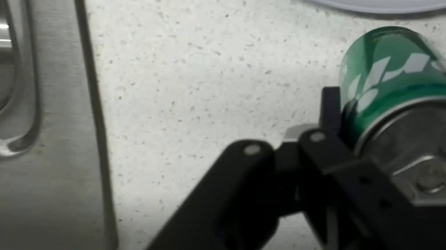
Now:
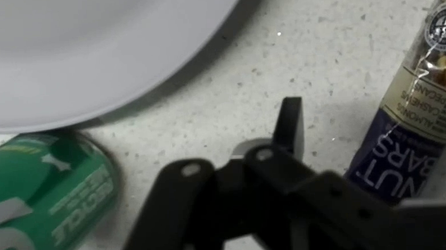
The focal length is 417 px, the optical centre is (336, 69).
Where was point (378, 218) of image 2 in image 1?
on the gripper
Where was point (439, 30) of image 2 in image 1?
out of view
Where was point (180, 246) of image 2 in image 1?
on the gripper
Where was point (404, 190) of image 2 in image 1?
out of view
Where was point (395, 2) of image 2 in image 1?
out of view
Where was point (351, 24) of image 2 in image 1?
out of view
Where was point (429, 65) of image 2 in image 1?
out of view
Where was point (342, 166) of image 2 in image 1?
out of view
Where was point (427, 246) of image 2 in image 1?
on the gripper
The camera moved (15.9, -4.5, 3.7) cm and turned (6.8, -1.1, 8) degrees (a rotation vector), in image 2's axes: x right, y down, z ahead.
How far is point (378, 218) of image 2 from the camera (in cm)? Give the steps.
Match in image 1: it moves with the camera, so can't triangulate
Depth by eye ≈ 8.4 cm
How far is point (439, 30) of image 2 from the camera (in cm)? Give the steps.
Match in image 1: out of view, so can't triangulate
Depth by eye ≈ 17.5 cm
